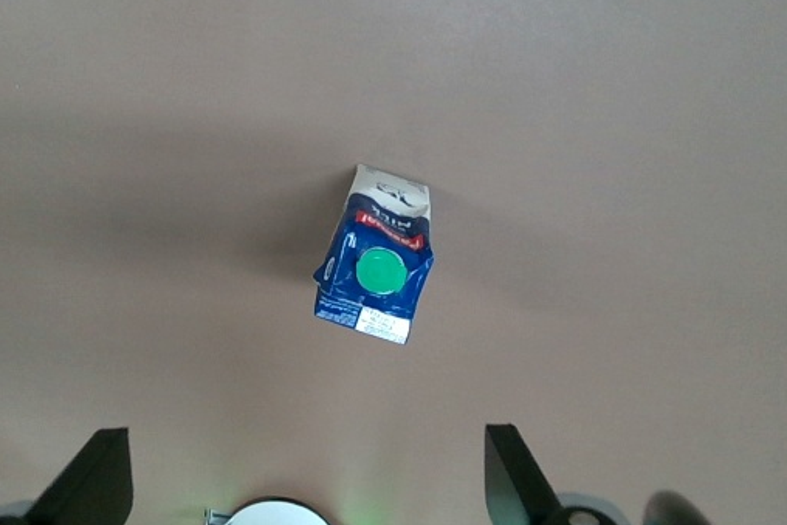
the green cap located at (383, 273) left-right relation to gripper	Right.
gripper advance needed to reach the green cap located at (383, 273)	10 in.
